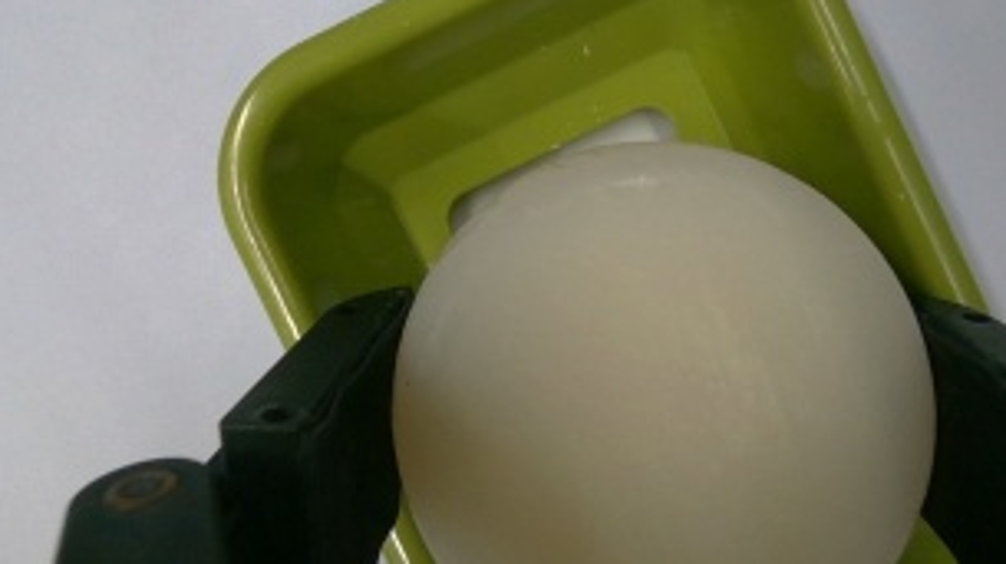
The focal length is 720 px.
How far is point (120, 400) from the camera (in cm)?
13.9
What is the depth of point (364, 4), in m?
0.134
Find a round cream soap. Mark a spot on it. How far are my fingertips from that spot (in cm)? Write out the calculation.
Where the fingertips would meet: pixel (636, 321), depth ≈ 11.2 cm
Round cream soap: pixel (664, 404), depth ≈ 7.1 cm
Forward = object depth - fingertip depth = 7.1 - 11.2 = -4.1 cm
Right of the fingertips ≈ 0.0 cm
Down from the fingertips ≈ 0.6 cm
Straight-line distance = sqrt(forward^2 + right^2 + down^2) = sqrt((-4.1)^2 + 0.0^2 + 0.6^2) = 4.1 cm
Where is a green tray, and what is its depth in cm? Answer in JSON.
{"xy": [654, 11], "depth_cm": 11.9}
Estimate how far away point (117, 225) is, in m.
0.138
